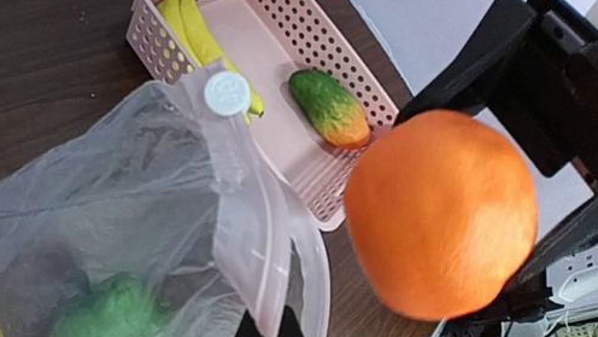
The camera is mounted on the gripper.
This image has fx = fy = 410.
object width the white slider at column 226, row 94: 1.6 cm
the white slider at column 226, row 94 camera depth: 13.9 cm
